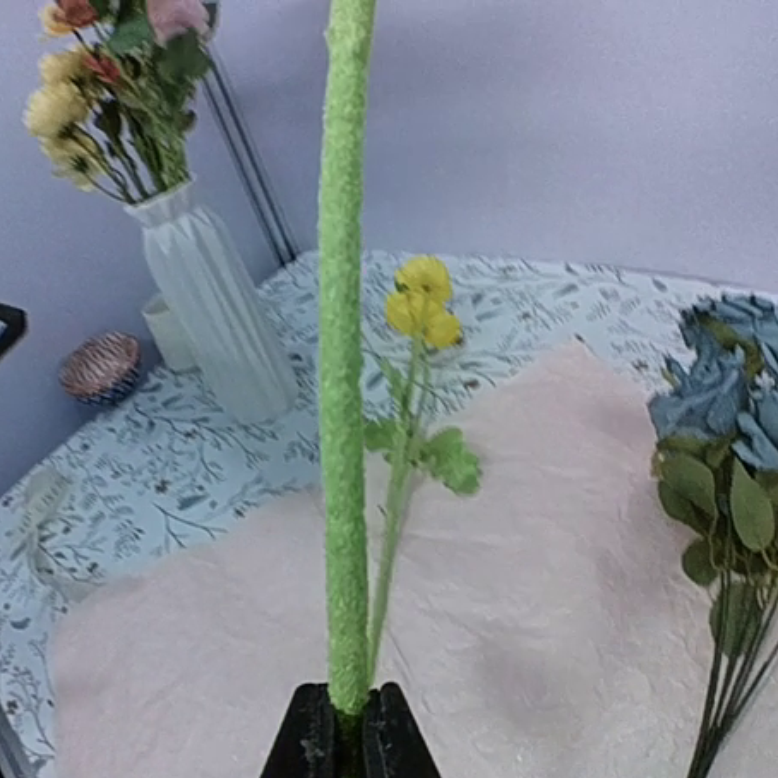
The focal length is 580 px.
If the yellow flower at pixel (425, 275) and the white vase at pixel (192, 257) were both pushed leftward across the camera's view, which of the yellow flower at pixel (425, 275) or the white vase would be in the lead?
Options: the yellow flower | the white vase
the white vase
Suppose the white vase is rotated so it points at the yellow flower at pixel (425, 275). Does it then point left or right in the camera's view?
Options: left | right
right
